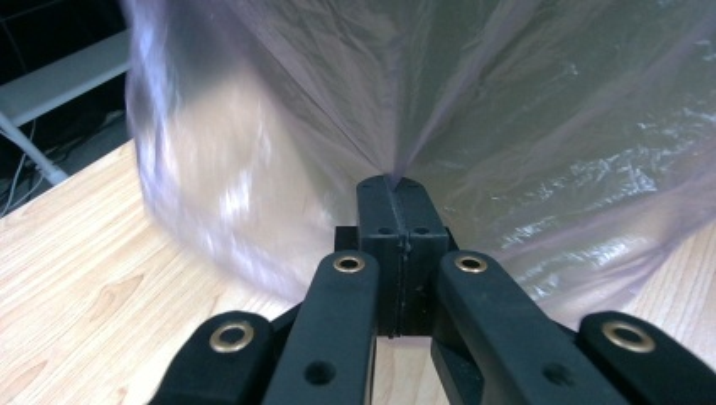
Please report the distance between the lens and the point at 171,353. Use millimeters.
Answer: 203 millimeters.
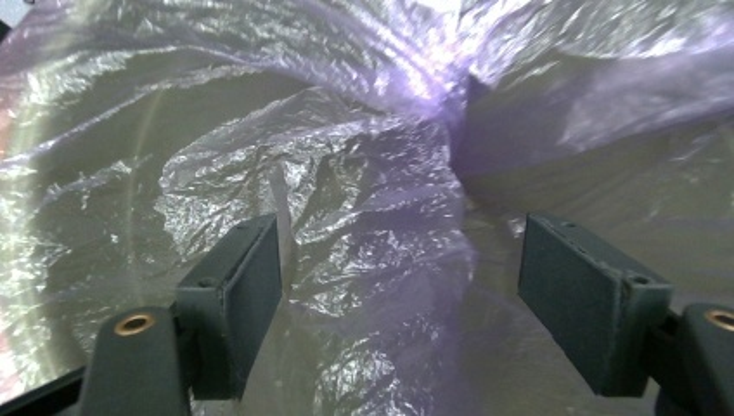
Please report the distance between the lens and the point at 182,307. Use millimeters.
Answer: 67 millimeters.
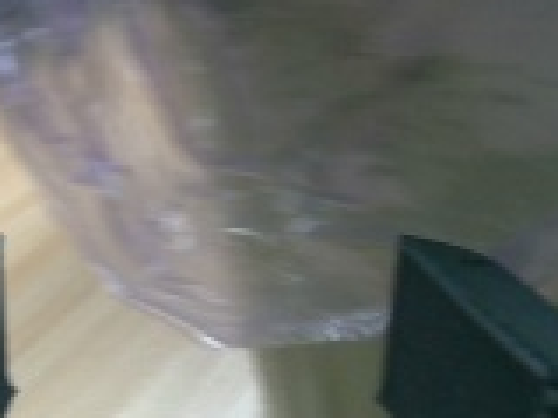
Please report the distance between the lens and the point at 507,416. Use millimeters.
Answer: 82 millimeters.
